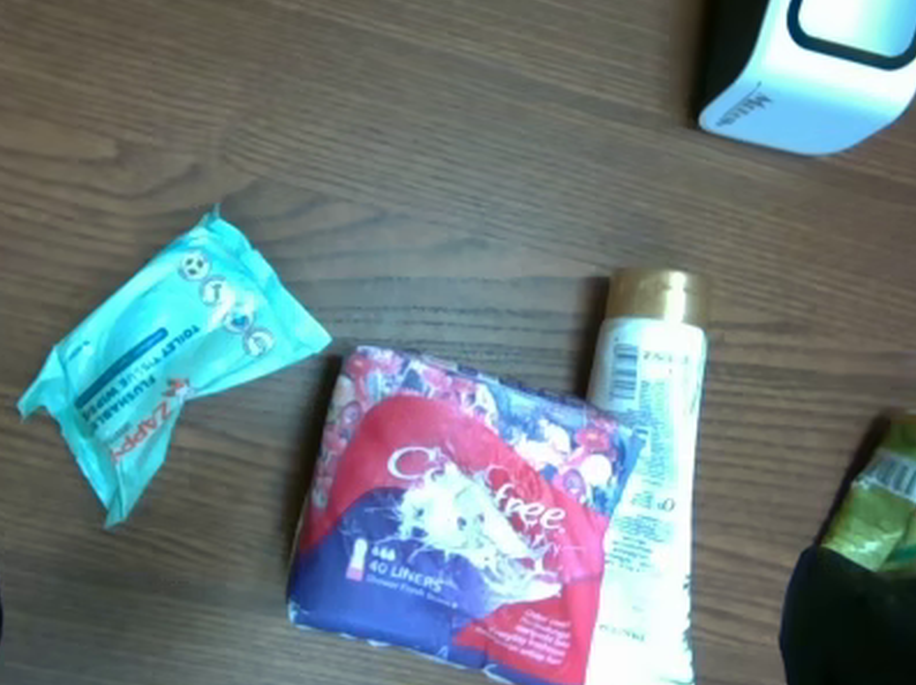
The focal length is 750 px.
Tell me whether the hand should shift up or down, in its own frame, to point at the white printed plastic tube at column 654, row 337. Down
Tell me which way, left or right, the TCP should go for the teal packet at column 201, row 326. Left
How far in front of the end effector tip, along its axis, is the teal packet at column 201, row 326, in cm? Approx. 22.5 centimetres
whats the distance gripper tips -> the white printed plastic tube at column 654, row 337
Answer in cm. Approx. 27.7 centimetres
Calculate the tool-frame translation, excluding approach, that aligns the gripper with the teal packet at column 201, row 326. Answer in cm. 7.6 centimetres to the left / 7.3 centimetres down
